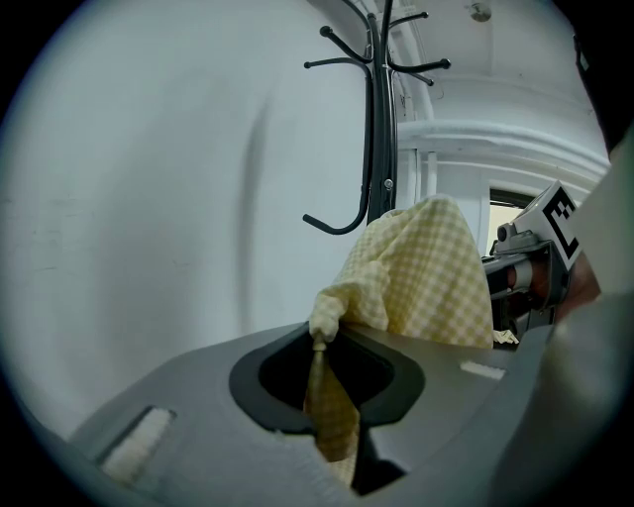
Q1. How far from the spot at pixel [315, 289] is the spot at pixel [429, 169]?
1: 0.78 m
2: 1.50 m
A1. 2

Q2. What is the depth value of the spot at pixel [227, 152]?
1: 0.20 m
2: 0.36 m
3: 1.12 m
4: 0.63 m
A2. 2

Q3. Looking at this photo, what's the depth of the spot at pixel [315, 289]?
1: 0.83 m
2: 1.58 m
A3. 1

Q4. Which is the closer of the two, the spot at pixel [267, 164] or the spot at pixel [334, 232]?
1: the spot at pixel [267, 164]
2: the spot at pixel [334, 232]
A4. 2

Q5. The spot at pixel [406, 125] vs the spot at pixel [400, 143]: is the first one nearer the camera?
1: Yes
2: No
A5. 1

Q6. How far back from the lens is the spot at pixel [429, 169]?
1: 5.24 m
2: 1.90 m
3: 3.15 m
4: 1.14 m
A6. 4

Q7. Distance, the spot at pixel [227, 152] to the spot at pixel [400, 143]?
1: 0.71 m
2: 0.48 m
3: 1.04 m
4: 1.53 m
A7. 4

